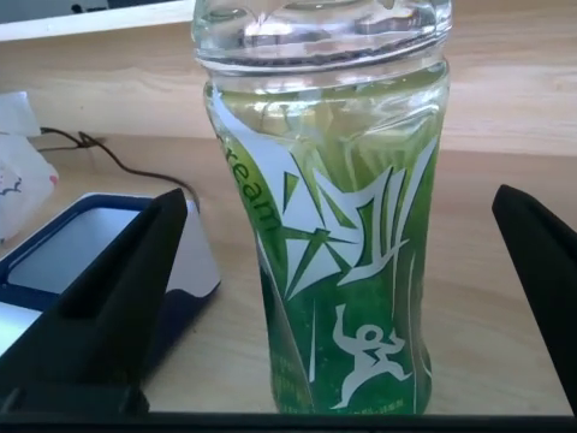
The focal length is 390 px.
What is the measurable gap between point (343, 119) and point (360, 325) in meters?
0.063

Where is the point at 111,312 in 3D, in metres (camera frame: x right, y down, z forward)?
(-0.034, 0.019, 0.079)

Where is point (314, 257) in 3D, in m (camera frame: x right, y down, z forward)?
(0.007, 0.011, 0.107)

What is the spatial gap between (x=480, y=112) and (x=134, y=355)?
1.383 feet

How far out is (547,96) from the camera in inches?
14.59

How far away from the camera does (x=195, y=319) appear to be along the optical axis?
9.91 inches

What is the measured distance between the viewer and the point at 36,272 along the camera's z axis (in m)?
0.217

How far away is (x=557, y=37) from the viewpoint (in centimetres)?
34.3

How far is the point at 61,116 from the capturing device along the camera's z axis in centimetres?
70.8

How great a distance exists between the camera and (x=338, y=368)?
127mm

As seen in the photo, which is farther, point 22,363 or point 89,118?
point 89,118

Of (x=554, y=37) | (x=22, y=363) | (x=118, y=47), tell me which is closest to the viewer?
(x=22, y=363)

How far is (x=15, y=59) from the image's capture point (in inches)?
26.13

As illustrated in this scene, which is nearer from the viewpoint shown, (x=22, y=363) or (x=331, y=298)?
(x=22, y=363)

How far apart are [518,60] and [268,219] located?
379mm

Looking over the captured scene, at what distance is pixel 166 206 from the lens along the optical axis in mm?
110

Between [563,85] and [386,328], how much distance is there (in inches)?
14.63

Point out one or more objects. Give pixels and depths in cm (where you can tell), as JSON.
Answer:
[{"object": "white scanner", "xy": [77, 271]}, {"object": "green label", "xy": [334, 265], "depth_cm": 10.7}]
